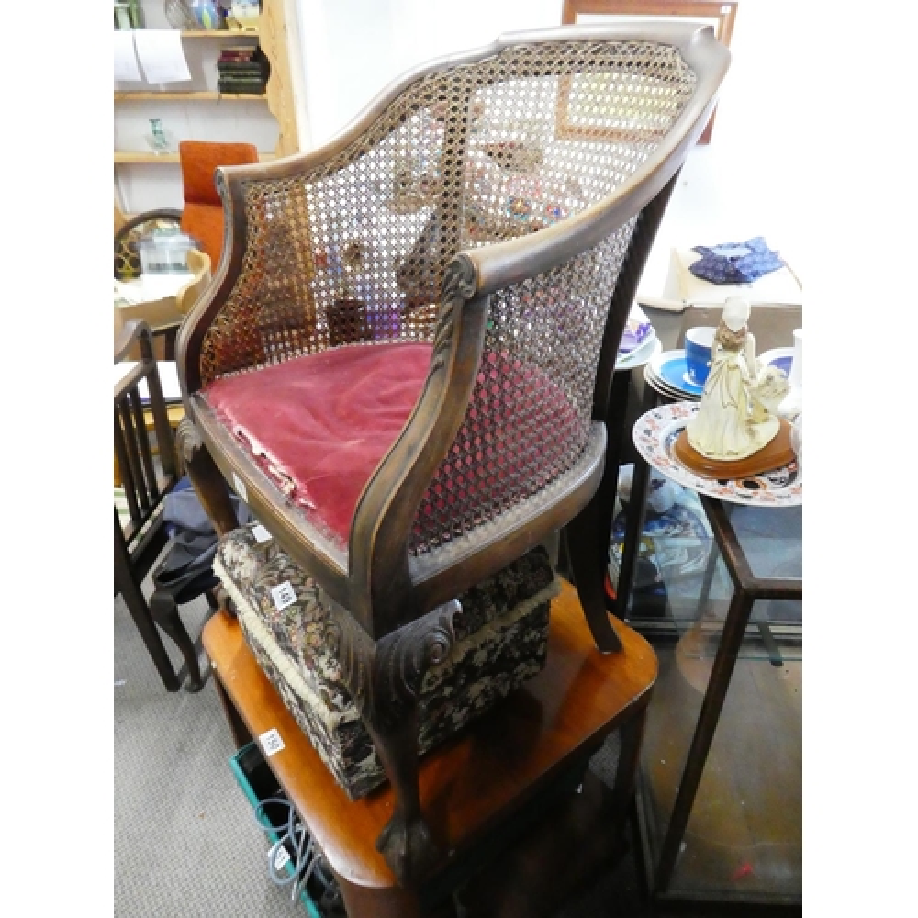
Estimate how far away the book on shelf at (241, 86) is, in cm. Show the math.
Edge pixels: (218, 86), (265, 87)
True size ≈ 17.0 cm
Size in the image = √((265 − 218)² + (87 − 86)²) = 47 px
Focal length ≈ 660 px
Depth = focal length × true size ÷ size in the image = 660 × 17.0 ÷ 47 = 238.7 cm
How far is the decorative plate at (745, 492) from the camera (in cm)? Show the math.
Edge pixels: (639, 416), (801, 505)
True size ≈ 20.7 cm
Size in the image = √((801 − 639)² + (505 − 416)²) = 185 px
Depth = focal length × true size ÷ size in the image = 660 × 20.7 ÷ 185 = 73.8 cm
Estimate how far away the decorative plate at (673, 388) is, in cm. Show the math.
Edge pixels: (644, 371), (701, 394)
True size ≈ 9.5 cm
Size in the image = √((701 − 644)² + (394 − 371)²) = 61 px
Depth = focal length × true size ÷ size in the image = 660 × 9.5 ÷ 61 = 102.8 cm
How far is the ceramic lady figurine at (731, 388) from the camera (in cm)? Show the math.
Edge pixels: (749, 301), (703, 457)
True size ≈ 18.5 cm
Size in the image = √((749 − 703)² + (457 − 301)²) = 163 px
Depth = focal length × true size ÷ size in the image = 660 × 18.5 ÷ 163 = 74.9 cm
